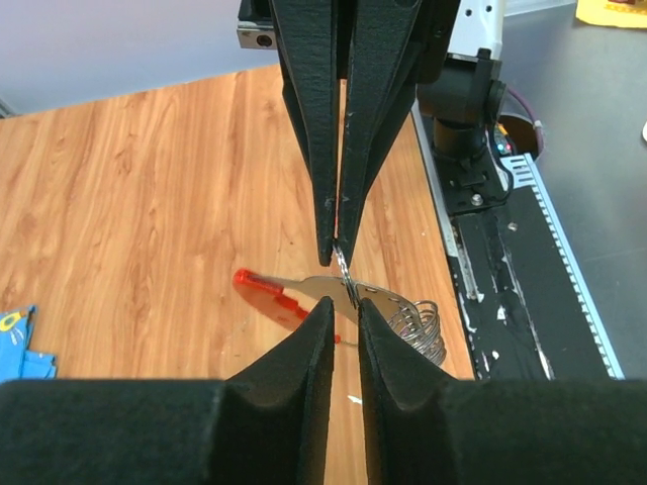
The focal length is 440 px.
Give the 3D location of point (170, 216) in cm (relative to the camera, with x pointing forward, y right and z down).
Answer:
(59.4, -20.4, -3.4)

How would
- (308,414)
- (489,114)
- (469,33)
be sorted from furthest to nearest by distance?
(489,114)
(469,33)
(308,414)

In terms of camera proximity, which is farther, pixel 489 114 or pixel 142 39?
pixel 142 39

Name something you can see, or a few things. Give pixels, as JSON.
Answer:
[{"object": "keyring", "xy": [346, 275]}]

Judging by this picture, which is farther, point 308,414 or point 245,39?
point 245,39

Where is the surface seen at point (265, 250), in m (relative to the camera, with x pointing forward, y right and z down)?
(0.537, -0.070, 0.009)

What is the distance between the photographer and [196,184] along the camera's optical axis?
2.015 feet

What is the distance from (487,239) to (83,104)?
69.6 cm

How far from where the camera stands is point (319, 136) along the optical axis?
0.400 ft

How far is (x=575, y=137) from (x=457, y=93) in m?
0.209

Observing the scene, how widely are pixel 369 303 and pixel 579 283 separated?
39.2 centimetres

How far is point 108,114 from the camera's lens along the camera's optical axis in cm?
73.3

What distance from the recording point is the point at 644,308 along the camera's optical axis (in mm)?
411

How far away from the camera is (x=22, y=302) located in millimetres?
568

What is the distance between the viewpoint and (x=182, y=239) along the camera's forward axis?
56.9 cm

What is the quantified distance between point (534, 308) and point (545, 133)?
9.64 inches

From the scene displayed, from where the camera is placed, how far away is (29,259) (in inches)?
23.76

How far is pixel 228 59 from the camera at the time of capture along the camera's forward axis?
777 millimetres
